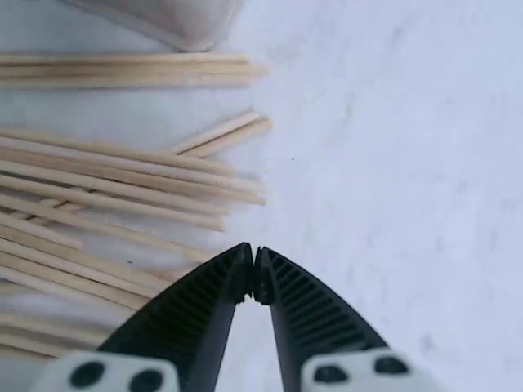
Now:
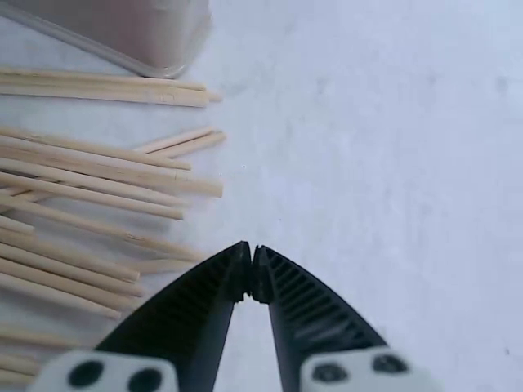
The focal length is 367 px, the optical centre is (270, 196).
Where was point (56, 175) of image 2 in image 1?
[91, 184]
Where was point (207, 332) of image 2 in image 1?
on the gripper
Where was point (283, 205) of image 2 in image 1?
[335, 209]
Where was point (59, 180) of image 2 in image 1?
[94, 189]
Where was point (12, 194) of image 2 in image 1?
[53, 206]
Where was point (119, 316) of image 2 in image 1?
hidden
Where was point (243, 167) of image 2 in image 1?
[292, 162]
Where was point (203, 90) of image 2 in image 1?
[246, 62]
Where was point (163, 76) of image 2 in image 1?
[199, 49]
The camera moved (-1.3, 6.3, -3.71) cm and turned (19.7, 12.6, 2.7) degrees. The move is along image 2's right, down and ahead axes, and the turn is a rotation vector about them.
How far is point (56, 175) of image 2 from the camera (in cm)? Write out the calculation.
In image 1: (91, 184)
Lens distortion: small
Without the rotation = (91, 184) rotated by (-19.7, -12.6, -2.7) degrees = (-36, 336)
Parallax in y = 336 − 175 = 161 px
Pixels from centre = 336 − 196 = 140 px
Depth = (focal length × move down − pixels from centre × move ahead) / parallax = (367 × 6.3 − 140 × (-3.71)) / 161 = (2312.1 − (-519.4)) / 161 = 2831.5 / 161 = 17.6 cm
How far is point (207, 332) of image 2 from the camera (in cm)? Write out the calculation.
In image 1: it moves with the camera, so can't triangulate
Depth by eye ≈ 9.2 cm
